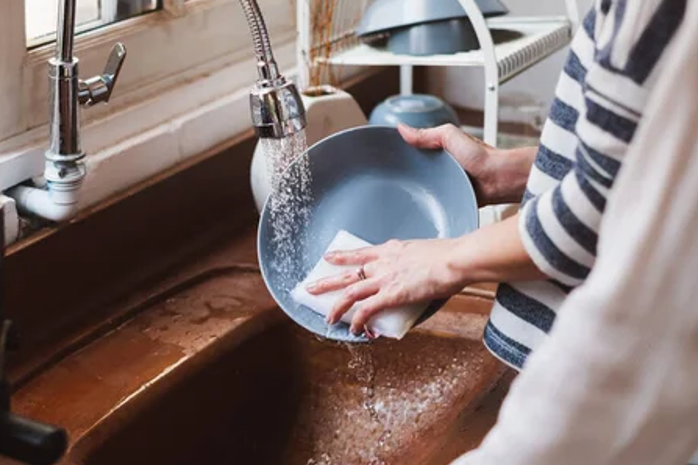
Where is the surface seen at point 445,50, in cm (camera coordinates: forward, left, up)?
(194, -15, 28)

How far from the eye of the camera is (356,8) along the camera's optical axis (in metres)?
2.22

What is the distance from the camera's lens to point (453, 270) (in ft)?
3.66

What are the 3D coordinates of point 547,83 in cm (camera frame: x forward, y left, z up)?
(240, -37, 28)

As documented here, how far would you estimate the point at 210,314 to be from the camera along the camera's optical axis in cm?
162

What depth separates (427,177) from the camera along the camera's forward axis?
1497 mm

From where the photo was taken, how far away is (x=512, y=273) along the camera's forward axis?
1.02 metres

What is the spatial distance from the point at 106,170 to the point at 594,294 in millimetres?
973

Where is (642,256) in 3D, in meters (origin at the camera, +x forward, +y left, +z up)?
(0.76, -0.17, -0.01)

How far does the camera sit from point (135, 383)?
144 cm

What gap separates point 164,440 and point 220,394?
12cm

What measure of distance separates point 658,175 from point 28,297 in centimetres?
92

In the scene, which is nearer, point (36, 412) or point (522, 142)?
point (36, 412)

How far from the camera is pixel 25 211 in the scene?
149cm

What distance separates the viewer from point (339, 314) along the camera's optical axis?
1263mm

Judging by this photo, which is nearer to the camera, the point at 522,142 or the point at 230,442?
the point at 230,442

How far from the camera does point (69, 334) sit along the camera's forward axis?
5.05ft

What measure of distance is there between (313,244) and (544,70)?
41.1 inches

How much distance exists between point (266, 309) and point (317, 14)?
0.59 meters

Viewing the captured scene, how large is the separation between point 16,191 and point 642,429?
0.93m

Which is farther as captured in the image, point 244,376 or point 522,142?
point 522,142

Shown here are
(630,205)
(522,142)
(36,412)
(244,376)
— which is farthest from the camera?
(522,142)

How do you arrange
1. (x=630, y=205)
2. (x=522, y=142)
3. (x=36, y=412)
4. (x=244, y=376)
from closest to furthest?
(x=630, y=205) < (x=36, y=412) < (x=244, y=376) < (x=522, y=142)
